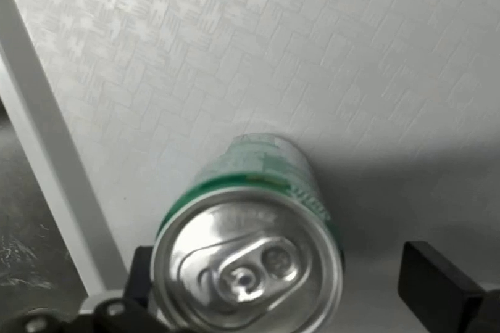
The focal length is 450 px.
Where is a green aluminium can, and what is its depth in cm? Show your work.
Location: (247, 253)
Endpoints: (172, 206), (341, 285)
Size in pixels = √((341 - 172)² + (285 - 206)²) = 187 px
True size ≈ 5.4 cm
Distance = focal length × true size / size in pixels = 450 × 5.4 / 187 = 13.0 cm
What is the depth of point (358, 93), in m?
0.20
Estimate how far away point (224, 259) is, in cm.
13.2
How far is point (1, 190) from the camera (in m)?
0.43
